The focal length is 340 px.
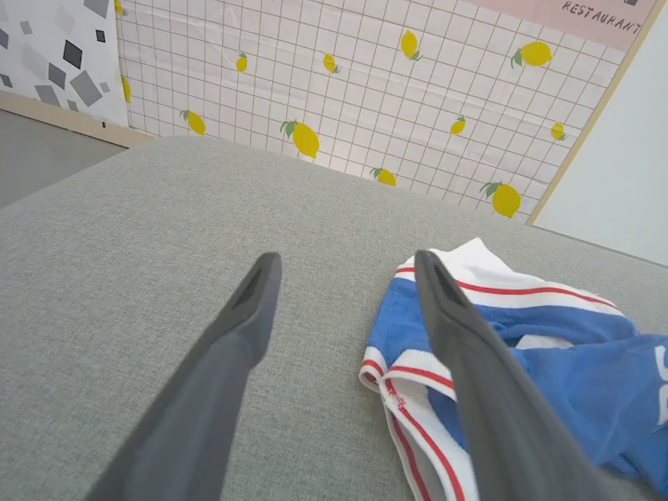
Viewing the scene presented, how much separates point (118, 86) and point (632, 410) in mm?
1274

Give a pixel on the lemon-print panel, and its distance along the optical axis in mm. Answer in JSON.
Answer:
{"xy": [378, 104], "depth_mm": 866}

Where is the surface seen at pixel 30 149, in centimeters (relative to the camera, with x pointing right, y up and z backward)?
(-93.3, 31.1, -100.3)

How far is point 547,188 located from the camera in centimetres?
89.3

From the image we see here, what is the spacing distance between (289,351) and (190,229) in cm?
14.9

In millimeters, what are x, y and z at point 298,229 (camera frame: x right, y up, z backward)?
(-34, 21, -324)

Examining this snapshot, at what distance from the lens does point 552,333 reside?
0.23 m

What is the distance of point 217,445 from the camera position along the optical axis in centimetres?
6.6

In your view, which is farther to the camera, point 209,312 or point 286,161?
point 286,161

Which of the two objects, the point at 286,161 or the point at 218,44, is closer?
the point at 286,161

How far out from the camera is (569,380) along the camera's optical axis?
0.19 metres

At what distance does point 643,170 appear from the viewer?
976 millimetres

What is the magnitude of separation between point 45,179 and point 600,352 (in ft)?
3.94

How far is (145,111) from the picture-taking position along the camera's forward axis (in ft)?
3.32

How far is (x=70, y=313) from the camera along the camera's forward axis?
0.21 metres

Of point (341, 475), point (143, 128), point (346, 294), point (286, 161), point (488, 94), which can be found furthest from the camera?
point (143, 128)

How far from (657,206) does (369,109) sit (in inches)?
37.85

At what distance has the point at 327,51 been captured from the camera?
2.688 ft
